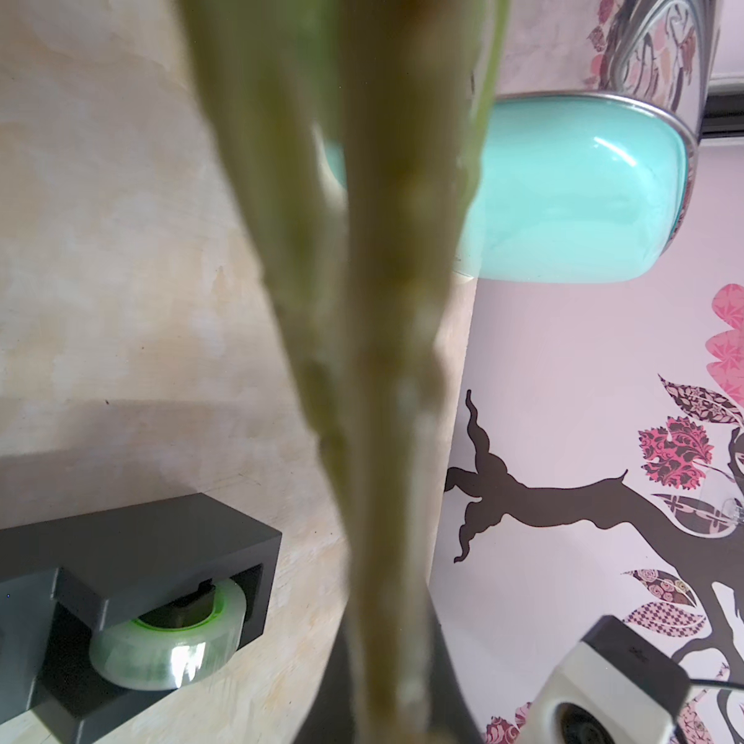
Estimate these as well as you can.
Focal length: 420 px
Quick one: depth of the tape roll?

approx. 5.0 in

In the gripper frame, what is the left/right and up/down move toward the tape roll?

left 2.6 in; down 1.8 in

